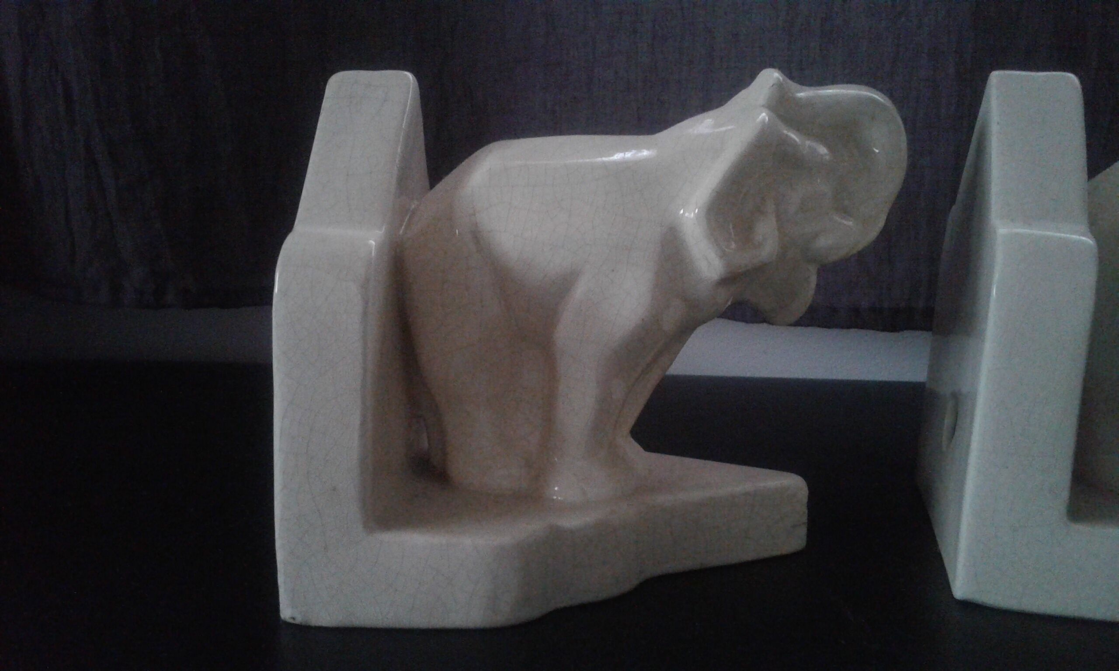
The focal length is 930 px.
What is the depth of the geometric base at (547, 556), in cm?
31.9
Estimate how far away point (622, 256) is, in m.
0.281
